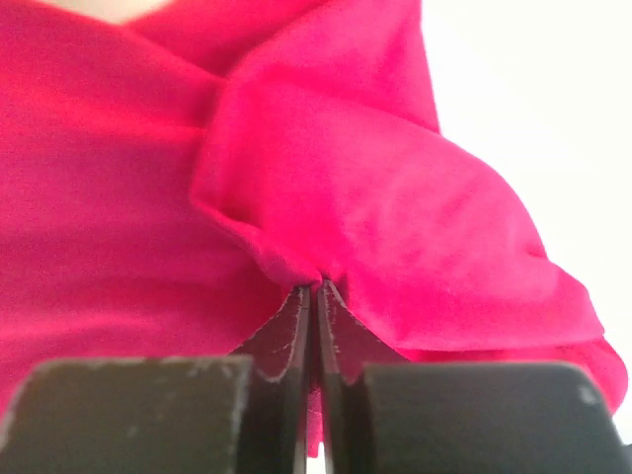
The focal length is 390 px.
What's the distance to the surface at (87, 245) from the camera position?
14.2cm

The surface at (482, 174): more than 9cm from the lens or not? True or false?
True

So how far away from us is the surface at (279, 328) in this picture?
9.6cm

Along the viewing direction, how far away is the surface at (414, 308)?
17.3cm

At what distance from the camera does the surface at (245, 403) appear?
3.7cm

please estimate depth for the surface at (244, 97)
14.3cm

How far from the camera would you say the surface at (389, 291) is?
16.9cm

